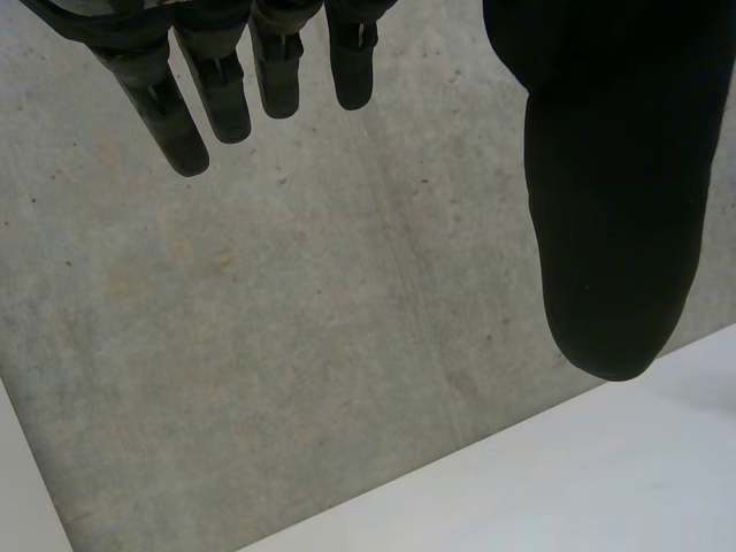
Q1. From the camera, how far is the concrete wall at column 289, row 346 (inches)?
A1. Approx. 26.3 inches.

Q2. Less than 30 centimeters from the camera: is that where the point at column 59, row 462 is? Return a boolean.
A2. False

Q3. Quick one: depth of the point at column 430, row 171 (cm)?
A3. Approx. 70.8 centimeters.

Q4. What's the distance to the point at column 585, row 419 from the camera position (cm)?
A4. Approx. 68.8 centimeters.

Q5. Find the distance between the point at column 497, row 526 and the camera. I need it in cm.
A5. Approx. 52.7 centimeters.

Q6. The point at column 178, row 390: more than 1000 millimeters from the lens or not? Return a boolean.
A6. False

